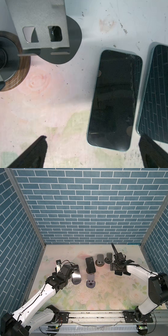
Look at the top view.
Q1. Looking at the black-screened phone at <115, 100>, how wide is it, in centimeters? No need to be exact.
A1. 7 cm

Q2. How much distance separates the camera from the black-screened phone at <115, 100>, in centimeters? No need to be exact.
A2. 16 cm

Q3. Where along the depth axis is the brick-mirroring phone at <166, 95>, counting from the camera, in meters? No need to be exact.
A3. 0.17 m

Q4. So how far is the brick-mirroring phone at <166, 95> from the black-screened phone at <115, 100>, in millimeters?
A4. 85 mm

